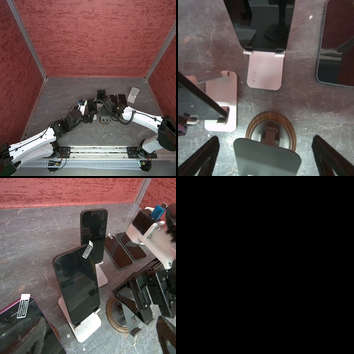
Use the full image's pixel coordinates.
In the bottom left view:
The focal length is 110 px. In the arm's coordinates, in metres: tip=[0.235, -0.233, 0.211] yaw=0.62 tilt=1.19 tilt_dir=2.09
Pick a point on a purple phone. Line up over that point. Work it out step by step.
Purple phone: pixel (12, 332)
Where the gripper would land: (78, 347)
Error right in the picture ≈ -0.096 m
Error up in the picture ≈ 0.006 m
Picture right, in the arm's axes = (cos(yaw), sin(yaw)) = (cos(0.62), sin(0.62)) = (0.814, 0.581)
Picture up, in the arm's axes = (-sin(yaw), cos(yaw)) = (-0.581, 0.814)
Move = error right · picture right + error up · picture up = -0.096 · (0.814, 0.581) + 0.006 · (-0.581, 0.814) = (-0.082, -0.051) m
New position = tip + move = (0.235, -0.233) + (-0.082, -0.051) = (0.153, -0.284) m
Distance to move = √((-0.082)² + (-0.051)²) = 0.097 m
Lined up before moving (within 0.02 m)? 0.097 ≥ 0.02, so no
